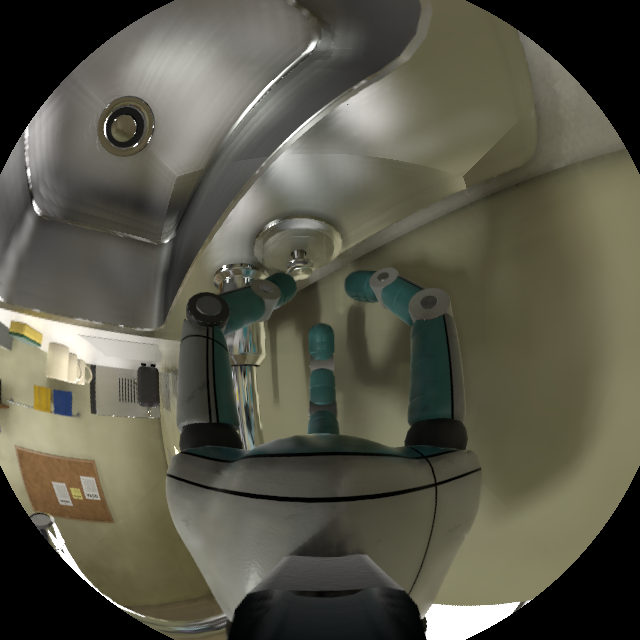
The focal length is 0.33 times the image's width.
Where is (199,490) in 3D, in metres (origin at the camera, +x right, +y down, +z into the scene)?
(-0.024, 0.034, 0.028)

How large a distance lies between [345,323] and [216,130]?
0.27 meters

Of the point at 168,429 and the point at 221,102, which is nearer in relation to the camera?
the point at 221,102

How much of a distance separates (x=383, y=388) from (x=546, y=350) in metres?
0.12

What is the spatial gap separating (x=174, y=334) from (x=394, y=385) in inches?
13.87

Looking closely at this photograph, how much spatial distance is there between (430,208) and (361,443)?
0.16m

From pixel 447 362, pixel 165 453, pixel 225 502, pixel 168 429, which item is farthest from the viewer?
pixel 165 453

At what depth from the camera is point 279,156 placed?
8.2cm

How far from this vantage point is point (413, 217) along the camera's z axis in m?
0.14

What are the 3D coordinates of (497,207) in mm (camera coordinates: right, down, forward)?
(132, -84, 102)

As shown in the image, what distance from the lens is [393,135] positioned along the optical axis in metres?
0.07

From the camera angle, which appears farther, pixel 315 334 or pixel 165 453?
pixel 165 453

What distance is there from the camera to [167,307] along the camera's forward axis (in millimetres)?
247

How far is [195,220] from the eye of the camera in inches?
7.11

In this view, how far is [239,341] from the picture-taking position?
0.493 ft

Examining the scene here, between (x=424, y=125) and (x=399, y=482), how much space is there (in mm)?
134

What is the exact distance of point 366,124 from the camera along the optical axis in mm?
68

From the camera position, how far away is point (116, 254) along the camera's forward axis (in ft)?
0.79

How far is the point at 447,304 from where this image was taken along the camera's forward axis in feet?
0.23

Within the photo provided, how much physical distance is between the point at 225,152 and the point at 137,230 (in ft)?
0.83

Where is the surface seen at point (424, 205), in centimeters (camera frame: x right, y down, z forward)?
(7.3, -8.0, 12.0)

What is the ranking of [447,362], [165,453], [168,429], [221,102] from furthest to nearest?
[165,453]
[168,429]
[221,102]
[447,362]
